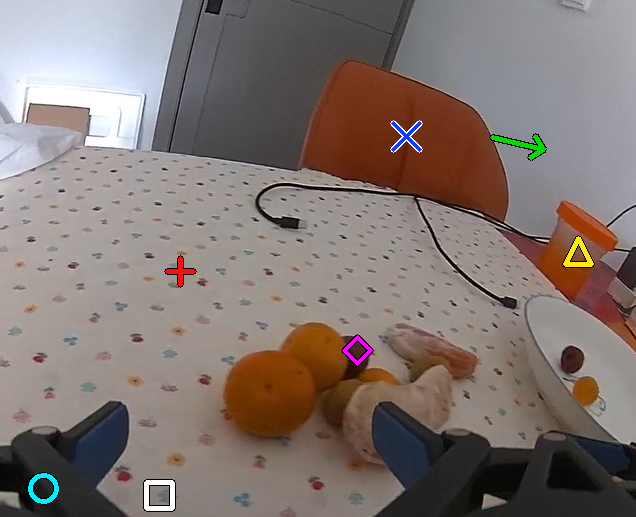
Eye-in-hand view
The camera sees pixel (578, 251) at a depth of 53.5 centimeters.
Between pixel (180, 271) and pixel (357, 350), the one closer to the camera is pixel (357, 350).
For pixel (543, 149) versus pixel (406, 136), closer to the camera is pixel (406, 136).
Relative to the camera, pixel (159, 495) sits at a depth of 15.8 centimeters.
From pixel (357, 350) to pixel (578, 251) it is 44.3 centimeters.
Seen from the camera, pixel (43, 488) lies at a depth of 6.1 centimeters.
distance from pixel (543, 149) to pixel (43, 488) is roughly 130.1 centimeters
